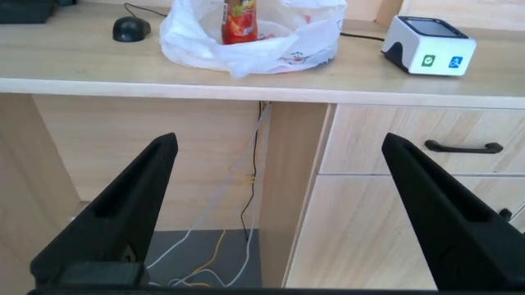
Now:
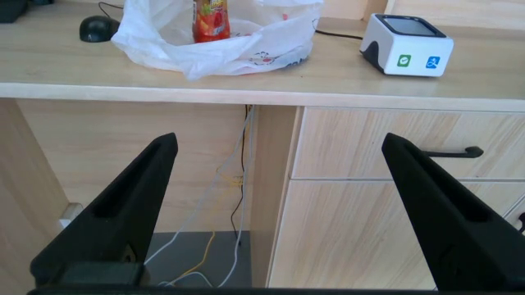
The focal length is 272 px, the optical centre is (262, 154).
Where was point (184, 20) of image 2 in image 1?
[211, 20]
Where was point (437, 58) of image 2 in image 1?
[460, 58]
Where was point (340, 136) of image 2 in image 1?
[368, 132]
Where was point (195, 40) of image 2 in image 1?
[224, 40]
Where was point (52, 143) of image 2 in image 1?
[68, 142]
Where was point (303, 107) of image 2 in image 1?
[335, 104]
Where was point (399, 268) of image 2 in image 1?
[413, 262]
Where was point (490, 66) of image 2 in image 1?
[507, 66]
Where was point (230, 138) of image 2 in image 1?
[243, 137]
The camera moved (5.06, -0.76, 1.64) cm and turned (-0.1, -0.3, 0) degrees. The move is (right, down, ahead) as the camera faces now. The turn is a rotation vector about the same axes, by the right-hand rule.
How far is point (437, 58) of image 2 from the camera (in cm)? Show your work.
Match in image 1: (460, 58)
Lens distortion: small
Without the rotation = (460, 58) rotated by (0.1, 0.3, 0) degrees = (462, 57)
Shift in x = 462 - 437 = 25 px
Pixels from centre = 462 - 262 = 200 px
Depth = (focal length · move right - pixels from centre · move ahead) / shift = (272 · 5.06 - 200 · 1.64) / 25 = (1376.32 - 328) / 25 = 1048.32 / 25 = 41.9 cm
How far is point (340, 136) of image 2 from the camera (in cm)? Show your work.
Match in image 1: (368, 132)
Lens distortion: small
Without the rotation = (368, 132) rotated by (0.1, 0.3, 0) degrees = (370, 131)
Shift in x = 370 - 340 = 30 px
Pixels from centre = 370 - 262 = 108 px
Depth = (focal length · move right - pixels from centre · move ahead) / shift = (272 · 5.06 - 108 · 1.64) / 30 = (1376.32 - 177.12) / 30 = 1199.2 / 30 = 40.0 cm
